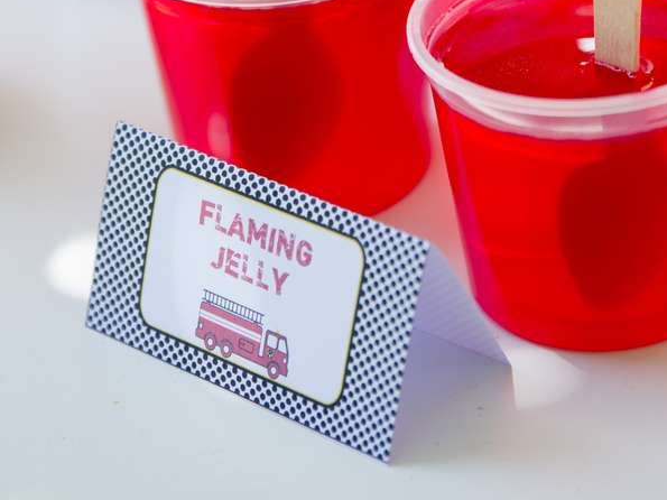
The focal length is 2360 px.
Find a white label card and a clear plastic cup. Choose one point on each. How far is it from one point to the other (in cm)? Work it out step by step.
White label card: pixel (269, 288), depth ≈ 50.7 cm
Clear plastic cup: pixel (296, 46), depth ≈ 54.5 cm
Offset in the image plane ≈ 5.1 cm
Depth offset = 54.5 − 50.7 = 3.8 cm
Total distance = √(offset in the image plane² + depth offset²) = √(5.1² + 3.8²) = 6.4 cm
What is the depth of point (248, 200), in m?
0.51
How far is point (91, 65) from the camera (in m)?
0.65
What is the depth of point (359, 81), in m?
0.55
